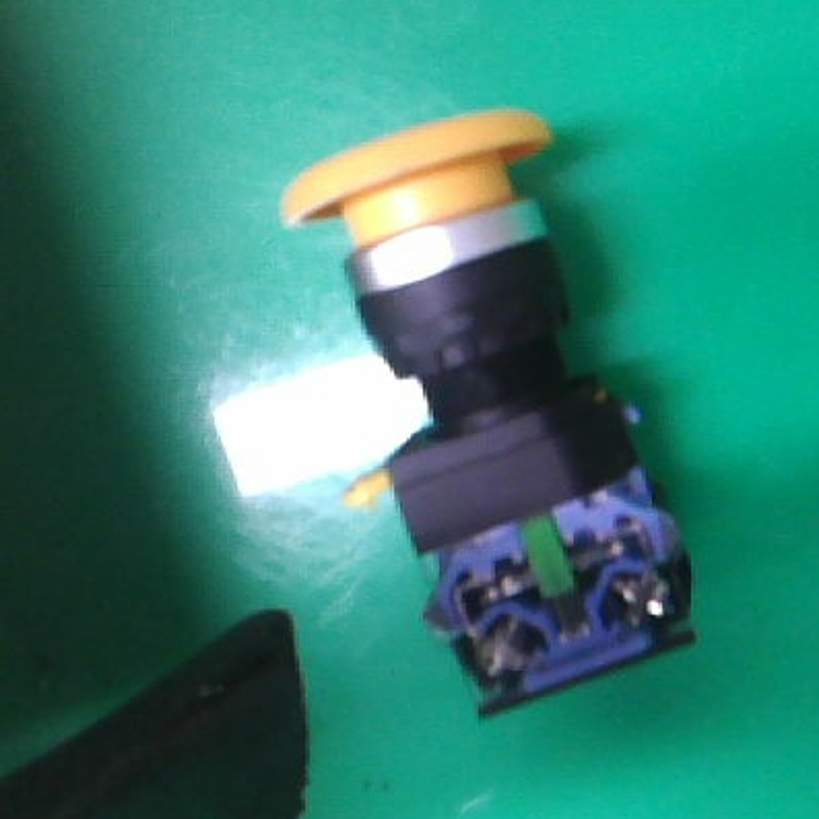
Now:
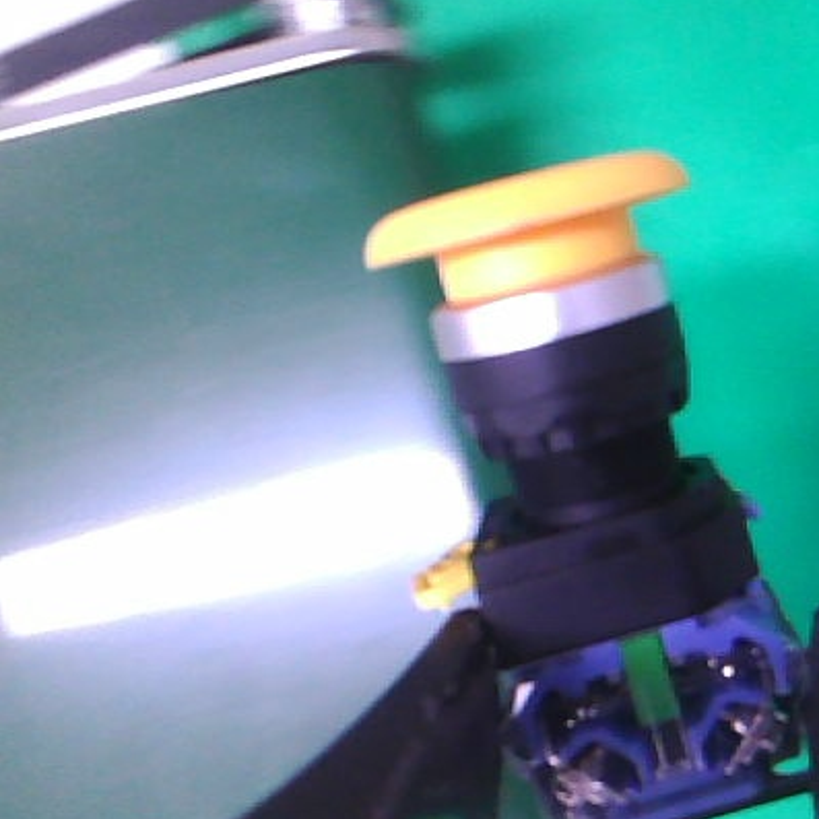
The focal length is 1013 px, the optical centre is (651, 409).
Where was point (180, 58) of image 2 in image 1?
out of view
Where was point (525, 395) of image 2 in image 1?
moved
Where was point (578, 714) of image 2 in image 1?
on the gripper
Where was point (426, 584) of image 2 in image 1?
moved
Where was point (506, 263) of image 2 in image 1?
moved
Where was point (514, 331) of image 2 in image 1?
moved
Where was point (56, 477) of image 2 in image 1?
out of view
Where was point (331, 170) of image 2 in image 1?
out of view
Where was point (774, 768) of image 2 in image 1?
on the gripper
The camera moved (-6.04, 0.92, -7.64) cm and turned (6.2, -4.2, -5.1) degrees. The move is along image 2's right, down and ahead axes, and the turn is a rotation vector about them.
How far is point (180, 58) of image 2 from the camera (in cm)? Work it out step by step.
In image 1: out of view, so can't triangulate
Depth ≈ 18.5 cm
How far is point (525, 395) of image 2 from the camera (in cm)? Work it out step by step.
In image 1: it moved, so can't triangulate
Depth ≈ 10.6 cm
